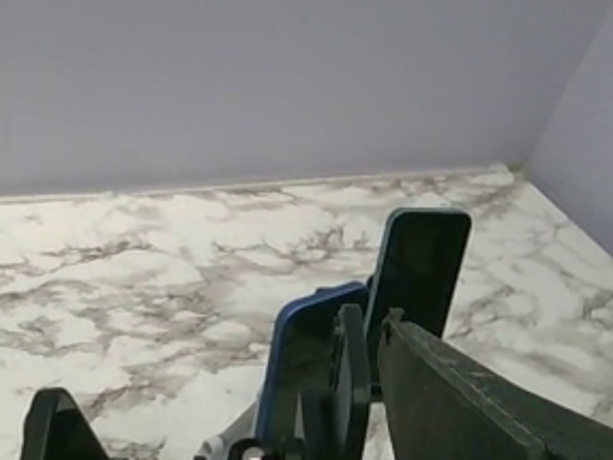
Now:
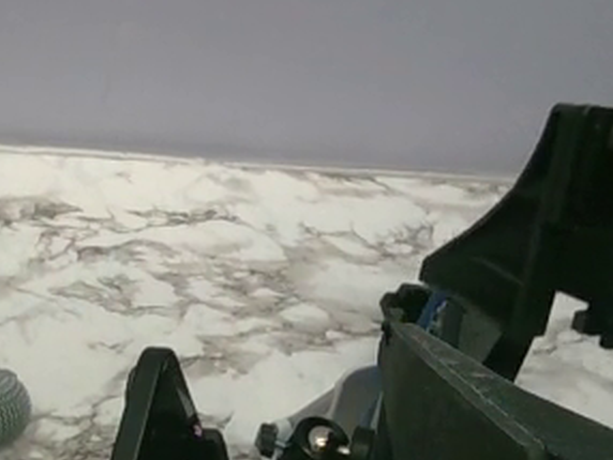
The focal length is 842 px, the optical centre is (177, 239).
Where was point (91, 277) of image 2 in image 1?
[11, 323]
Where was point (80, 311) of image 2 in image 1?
[3, 358]
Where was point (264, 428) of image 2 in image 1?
[197, 458]
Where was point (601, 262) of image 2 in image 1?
moved
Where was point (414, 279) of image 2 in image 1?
[328, 282]
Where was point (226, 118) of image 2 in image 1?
[128, 150]
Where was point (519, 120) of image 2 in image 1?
[411, 117]
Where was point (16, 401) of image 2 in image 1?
out of view
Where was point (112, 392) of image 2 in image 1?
hidden
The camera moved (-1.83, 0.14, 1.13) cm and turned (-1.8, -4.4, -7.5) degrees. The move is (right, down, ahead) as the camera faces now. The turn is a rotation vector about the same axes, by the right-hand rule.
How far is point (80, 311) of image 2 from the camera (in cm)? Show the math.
Same point in image 1: (3, 358)
Lens distortion: small
Corrected for the turn = (3, 358) rotated by (1.8, 4.4, 7.5) degrees = (58, 311)
Shift in x = 58 - 80 = -22 px
Pixels from centre = 58 - 177 = -119 px
Depth = (focal length * move right - pixels from centre * move ahead) / shift = (842 * (-1.83) - (-119) * 1.13) / (-22) = (-1540.86 - (-134.47)) / (-22) = -1406.39 / (-22) = 63.9 cm
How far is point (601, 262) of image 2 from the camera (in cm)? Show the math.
Same point in image 1: it moved, so can't triangulate
Depth by eye ≈ 34.3 cm
